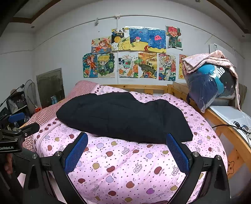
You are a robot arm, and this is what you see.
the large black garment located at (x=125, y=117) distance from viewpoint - 284 millimetres.
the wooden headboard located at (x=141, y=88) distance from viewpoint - 1250 millimetres.
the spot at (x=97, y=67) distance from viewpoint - 1270 millimetres.
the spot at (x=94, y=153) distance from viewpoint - 226 millimetres.
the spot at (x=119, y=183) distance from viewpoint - 168 millimetres.
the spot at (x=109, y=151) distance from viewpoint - 240 millimetres.
